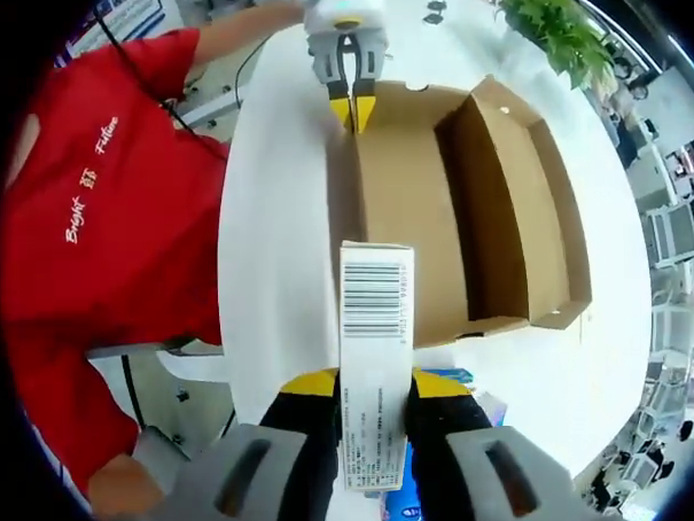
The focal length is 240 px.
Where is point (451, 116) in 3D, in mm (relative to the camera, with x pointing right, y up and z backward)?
(146, 211, -280)

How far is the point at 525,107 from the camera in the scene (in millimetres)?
233

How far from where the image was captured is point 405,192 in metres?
0.295

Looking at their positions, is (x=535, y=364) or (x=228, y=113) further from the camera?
(x=228, y=113)

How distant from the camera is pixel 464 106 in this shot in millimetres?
252

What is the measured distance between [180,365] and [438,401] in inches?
17.53

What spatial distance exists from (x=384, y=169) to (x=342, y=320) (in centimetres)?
26.0

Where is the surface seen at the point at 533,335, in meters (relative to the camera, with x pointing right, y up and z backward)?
(0.278, -0.113, -0.269)

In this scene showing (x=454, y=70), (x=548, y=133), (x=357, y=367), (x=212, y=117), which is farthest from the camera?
(x=212, y=117)

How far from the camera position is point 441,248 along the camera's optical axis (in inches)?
11.18

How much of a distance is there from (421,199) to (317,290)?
0.174 meters

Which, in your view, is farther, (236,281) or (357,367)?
(236,281)

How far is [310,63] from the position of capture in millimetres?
343

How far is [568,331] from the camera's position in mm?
272

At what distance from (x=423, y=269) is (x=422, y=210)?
0.075 meters

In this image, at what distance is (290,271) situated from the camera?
0.899 ft

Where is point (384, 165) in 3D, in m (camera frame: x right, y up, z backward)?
(0.048, 0.126, -0.300)

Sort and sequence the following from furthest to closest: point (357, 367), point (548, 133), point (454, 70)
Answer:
point (454, 70)
point (548, 133)
point (357, 367)

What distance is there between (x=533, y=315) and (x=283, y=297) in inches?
10.76

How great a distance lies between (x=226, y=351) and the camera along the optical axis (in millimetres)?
253

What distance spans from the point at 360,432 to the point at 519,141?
1.259 feet

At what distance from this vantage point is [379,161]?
30.1cm

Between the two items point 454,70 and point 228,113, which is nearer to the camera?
point 454,70
